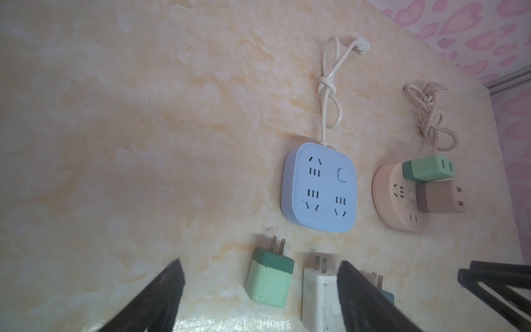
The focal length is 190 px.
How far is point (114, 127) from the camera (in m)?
0.19
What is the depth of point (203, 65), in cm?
23.4
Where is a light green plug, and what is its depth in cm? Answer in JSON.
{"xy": [434, 167], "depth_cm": 25.4}
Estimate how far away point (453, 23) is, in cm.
45.3
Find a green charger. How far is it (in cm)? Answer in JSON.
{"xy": [270, 275], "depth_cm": 18.8}
